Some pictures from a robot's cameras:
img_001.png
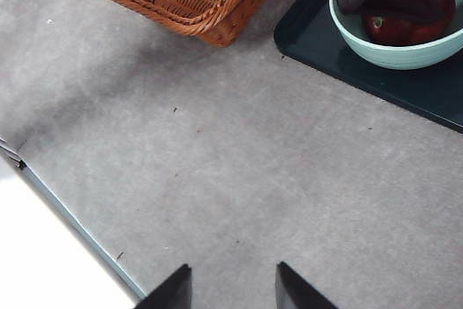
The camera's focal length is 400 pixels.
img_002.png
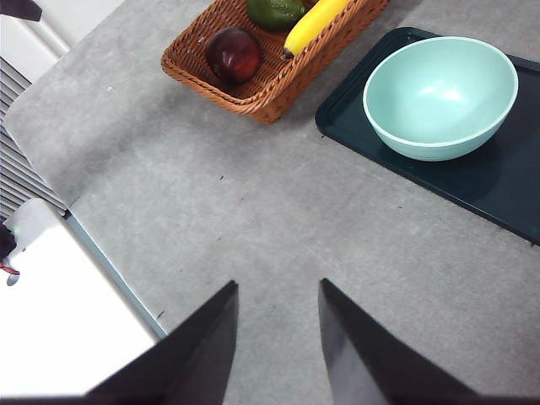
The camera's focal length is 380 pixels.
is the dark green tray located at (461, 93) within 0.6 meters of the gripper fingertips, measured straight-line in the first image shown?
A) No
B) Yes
B
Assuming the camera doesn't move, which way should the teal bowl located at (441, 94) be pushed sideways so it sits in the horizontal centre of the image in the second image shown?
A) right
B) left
B
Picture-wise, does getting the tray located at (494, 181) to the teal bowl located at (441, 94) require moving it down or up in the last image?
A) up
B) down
A
